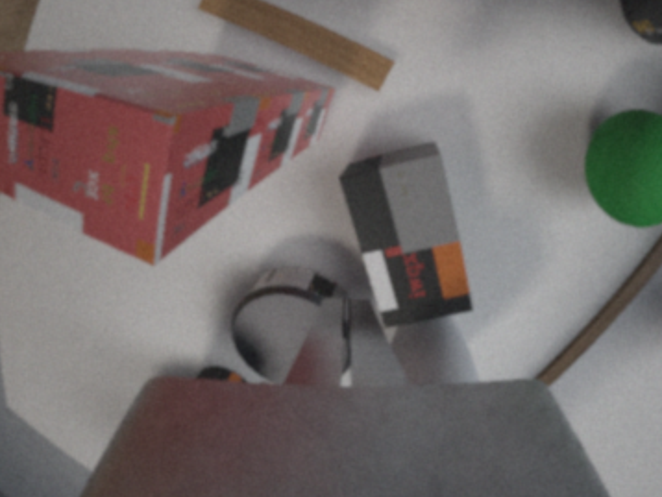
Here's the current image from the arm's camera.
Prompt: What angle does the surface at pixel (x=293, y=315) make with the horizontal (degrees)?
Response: 0

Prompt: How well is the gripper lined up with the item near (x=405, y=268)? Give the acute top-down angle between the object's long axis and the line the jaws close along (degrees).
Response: 73

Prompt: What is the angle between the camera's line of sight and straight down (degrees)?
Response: 26

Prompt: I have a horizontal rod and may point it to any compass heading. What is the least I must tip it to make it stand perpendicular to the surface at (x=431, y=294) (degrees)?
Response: 90

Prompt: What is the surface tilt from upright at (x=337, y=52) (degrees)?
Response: 90

